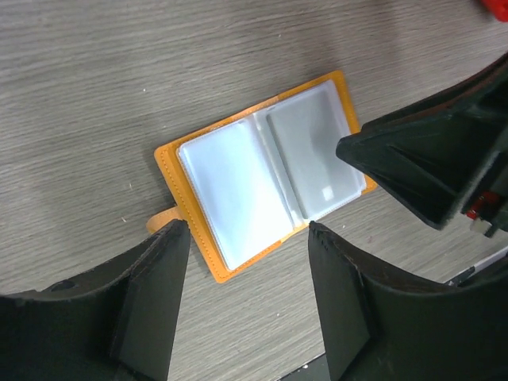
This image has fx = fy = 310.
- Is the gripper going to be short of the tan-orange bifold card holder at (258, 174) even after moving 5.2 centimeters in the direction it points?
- Yes.
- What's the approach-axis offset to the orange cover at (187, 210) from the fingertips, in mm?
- About 41 millimeters along the axis.
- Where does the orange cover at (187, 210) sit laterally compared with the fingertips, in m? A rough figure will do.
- For the orange cover at (187, 210): 0.04 meters to the left.
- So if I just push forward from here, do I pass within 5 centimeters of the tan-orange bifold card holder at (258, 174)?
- Yes.
